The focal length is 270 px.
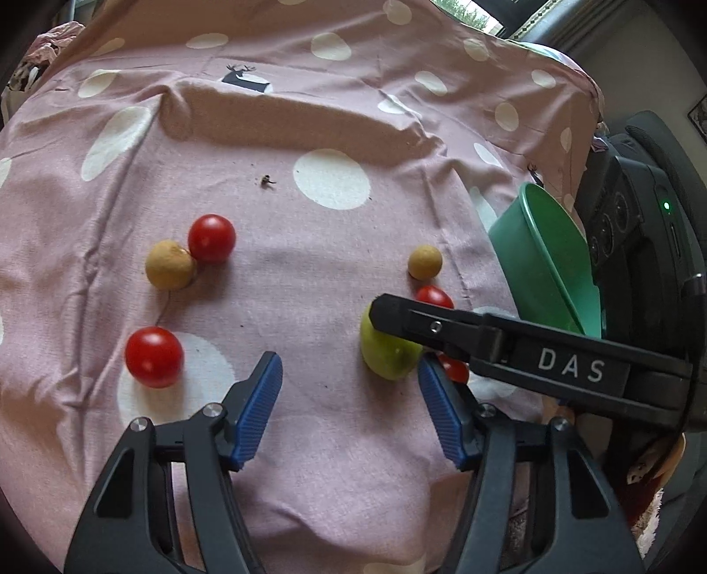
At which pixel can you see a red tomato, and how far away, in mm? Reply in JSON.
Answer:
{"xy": [210, 238], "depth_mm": 126}

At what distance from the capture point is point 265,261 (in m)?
0.157

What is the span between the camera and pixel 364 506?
9.0 cm

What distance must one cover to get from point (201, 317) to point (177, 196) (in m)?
0.087

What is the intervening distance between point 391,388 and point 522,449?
0.098 meters

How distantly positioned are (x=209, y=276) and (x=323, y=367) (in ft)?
0.272

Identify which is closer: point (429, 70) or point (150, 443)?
point (150, 443)

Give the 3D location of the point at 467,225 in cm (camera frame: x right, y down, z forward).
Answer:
(9.9, -5.6, 21.8)

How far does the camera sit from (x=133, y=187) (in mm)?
120

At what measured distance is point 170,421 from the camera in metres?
0.098

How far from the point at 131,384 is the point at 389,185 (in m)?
0.248

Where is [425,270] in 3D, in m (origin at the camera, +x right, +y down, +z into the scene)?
(0.050, -0.013, 0.187)

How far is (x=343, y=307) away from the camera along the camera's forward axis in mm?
166

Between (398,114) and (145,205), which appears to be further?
(398,114)

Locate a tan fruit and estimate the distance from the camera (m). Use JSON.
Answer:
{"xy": [170, 264], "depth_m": 0.110}

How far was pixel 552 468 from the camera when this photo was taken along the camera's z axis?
1.94 inches

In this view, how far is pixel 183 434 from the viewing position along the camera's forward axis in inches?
2.39

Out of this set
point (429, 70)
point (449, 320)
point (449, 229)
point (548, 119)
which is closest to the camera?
point (449, 320)

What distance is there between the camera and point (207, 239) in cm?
12.5
